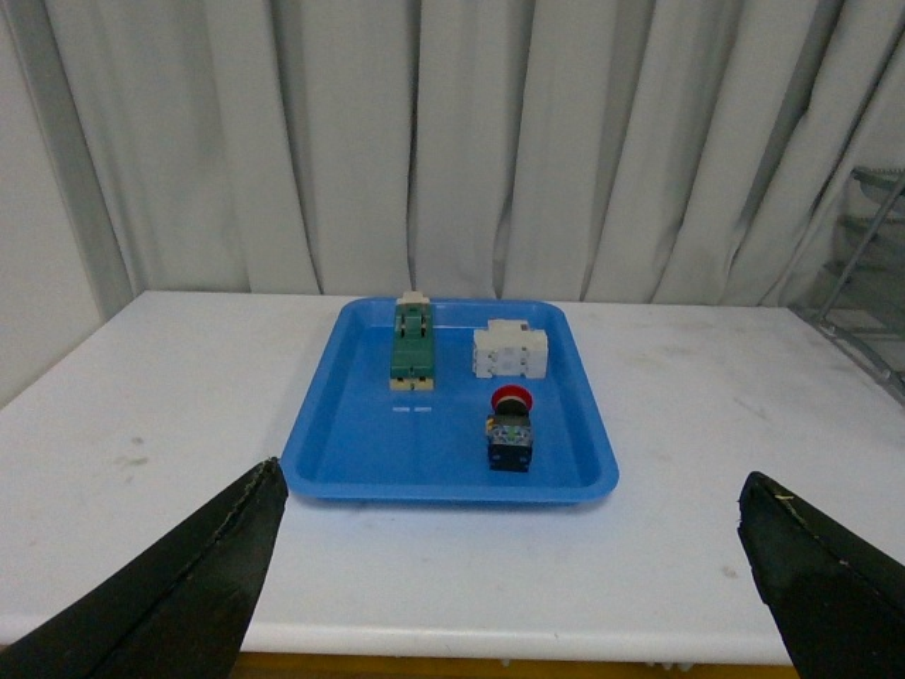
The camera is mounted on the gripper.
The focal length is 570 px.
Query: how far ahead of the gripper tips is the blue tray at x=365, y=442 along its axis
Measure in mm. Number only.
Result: 319
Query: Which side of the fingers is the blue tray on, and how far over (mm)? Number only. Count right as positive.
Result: -86
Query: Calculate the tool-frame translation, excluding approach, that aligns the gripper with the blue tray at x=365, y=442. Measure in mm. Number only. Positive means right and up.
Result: [-86, -256]
